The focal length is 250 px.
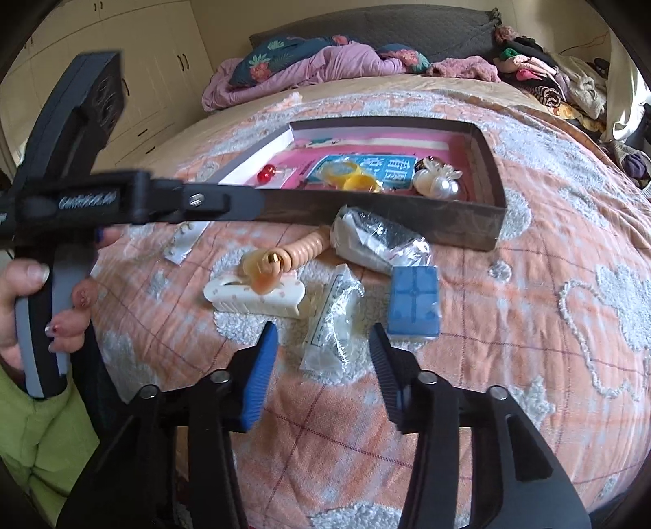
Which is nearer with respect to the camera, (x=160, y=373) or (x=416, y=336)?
(x=416, y=336)

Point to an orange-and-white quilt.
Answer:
(549, 228)

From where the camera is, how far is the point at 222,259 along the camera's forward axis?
0.217 m

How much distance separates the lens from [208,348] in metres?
0.160

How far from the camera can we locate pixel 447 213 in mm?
154

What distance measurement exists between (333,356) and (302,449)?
0.189 ft

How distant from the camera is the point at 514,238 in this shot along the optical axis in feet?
0.519

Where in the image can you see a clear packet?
(332, 322)

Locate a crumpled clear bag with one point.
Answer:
[374, 240]

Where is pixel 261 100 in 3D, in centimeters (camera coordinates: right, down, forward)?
(-34.6, -92.8, 113.8)

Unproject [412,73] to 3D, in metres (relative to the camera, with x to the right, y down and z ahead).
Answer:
(0.518, -1.129, 1.057)

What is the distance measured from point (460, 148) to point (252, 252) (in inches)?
11.87

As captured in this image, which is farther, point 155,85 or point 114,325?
point 155,85

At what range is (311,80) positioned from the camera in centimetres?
118.7

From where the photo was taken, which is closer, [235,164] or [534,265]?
[534,265]

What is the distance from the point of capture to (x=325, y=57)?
1080 mm

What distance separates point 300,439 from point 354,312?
0.087m

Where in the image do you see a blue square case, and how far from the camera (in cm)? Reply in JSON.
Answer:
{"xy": [413, 301], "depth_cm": 13.3}

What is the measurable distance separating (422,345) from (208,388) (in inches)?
4.57

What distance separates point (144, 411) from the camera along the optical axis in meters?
0.053

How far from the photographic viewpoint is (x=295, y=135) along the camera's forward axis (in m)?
0.386
